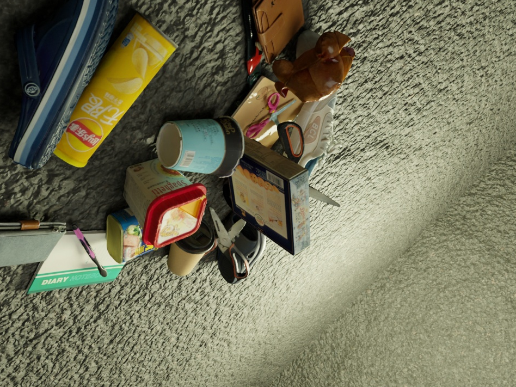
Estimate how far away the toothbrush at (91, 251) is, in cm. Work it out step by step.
Opposite edges: (73, 225), (105, 276)
Actual span across the line of sight ~ 11.3 cm
Span in pixels = sqrt((105 - 73)**2 + (276 - 225)**2) = 60 px
Focal length ~ 500 px
Distance from the camera = focal length * actual span / span in pixels = 500 * 11.3 / 60 = 94.2 cm
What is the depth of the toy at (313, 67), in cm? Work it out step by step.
Opposite edges: (277, 91), (352, 49)
Actual span across the line of sight ~ 14.9 cm
Span in pixels = sqrt((352 - 277)**2 + (91 - 49)**2) = 86 px
Distance from the camera = focal length * actual span / span in pixels = 500 * 14.9 / 86 = 86.6 cm
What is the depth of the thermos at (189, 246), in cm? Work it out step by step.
Opposite edges: (169, 269), (211, 227)
Actual span across the line of sight ~ 12.9 cm
Span in pixels = sqrt((211 - 169)**2 + (269 - 227)**2) = 59 px
Distance from the camera = focal length * actual span / span in pixels = 500 * 12.9 / 59 = 109.3 cm
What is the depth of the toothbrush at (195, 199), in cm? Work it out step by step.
Opposite edges: (192, 182), (192, 216)
Actual span across the line of sight ~ 6.9 cm
Span in pixels = 216 - 182 = 34 px
Distance from the camera = focal length * actual span / span in pixels = 500 * 6.9 / 34 = 101.5 cm
